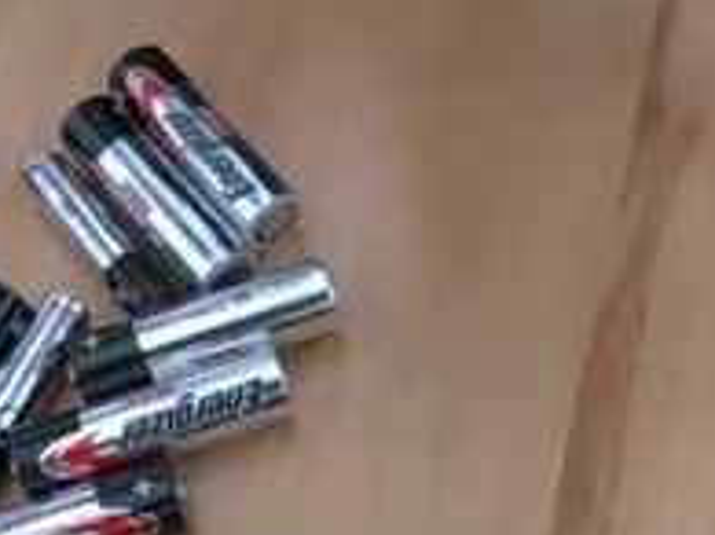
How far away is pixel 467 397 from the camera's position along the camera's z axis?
0.222 m

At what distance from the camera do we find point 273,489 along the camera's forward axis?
21.4 cm

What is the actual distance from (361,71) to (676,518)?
118mm

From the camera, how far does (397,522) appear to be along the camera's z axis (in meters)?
0.209

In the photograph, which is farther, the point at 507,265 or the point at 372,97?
the point at 372,97

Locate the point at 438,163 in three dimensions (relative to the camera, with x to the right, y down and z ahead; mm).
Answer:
(17, -21, 251)

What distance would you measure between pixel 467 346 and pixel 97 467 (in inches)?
2.84

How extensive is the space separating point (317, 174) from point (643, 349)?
7.6 centimetres

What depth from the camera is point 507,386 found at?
22.3cm

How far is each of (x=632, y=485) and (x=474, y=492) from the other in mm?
29

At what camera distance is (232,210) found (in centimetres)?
23.3

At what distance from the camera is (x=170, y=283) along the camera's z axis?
0.231m

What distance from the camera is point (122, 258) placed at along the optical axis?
23.2 centimetres

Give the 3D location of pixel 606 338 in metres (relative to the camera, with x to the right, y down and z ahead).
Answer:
(0.048, 0.014, 0.227)

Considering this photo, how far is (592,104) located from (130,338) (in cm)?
11.0

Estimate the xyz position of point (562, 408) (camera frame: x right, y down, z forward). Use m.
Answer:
(0.039, 0.027, 0.220)

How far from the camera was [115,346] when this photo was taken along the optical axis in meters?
0.218

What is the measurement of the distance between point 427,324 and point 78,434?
68mm

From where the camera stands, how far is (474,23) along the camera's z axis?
0.271m
